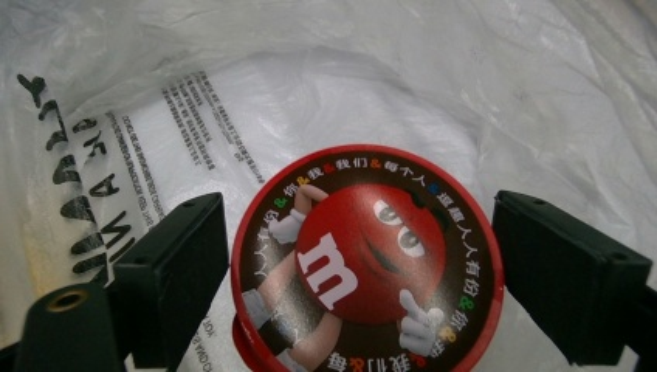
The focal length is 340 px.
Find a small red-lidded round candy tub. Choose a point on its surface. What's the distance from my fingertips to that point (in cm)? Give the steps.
Where the fingertips would meet: at (354, 206), depth ≈ 11.2 cm
Small red-lidded round candy tub: at (364, 262), depth ≈ 7.5 cm
Forward = object depth - fingertip depth = 7.5 - 11.2 = -3.7 cm
Right of the fingertips ≈ -0.1 cm
Down from the fingertips ≈ 1.1 cm
Distance = sqrt(forward^2 + right^2 + down^2) = sqrt((-3.7)^2 + (-0.1)^2 + 1.1^2) = 3.9 cm
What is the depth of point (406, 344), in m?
0.064
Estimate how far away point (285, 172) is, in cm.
9.1
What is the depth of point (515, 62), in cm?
21.7
